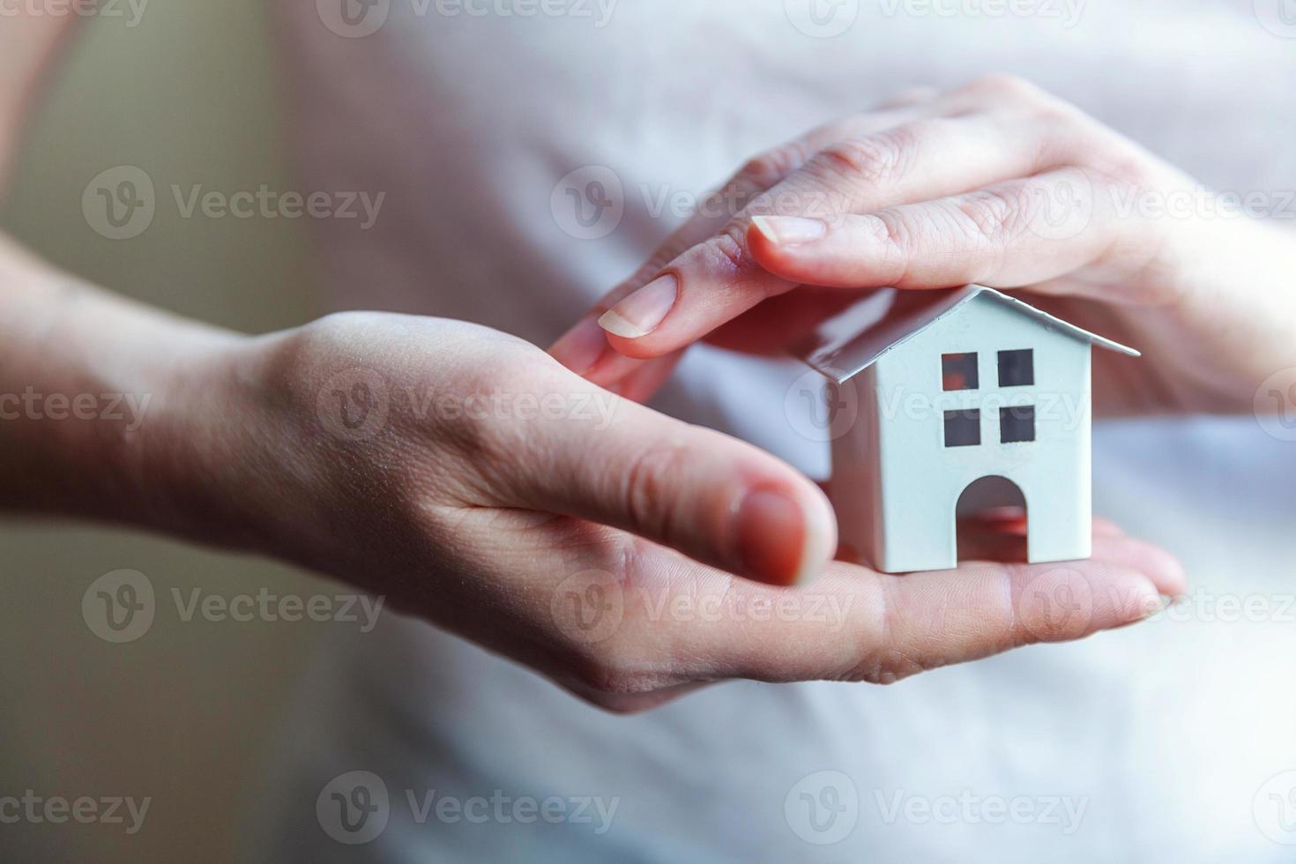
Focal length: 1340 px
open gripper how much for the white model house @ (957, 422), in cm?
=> approximately 4.8 cm
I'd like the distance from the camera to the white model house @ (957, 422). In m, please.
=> approximately 0.236 m
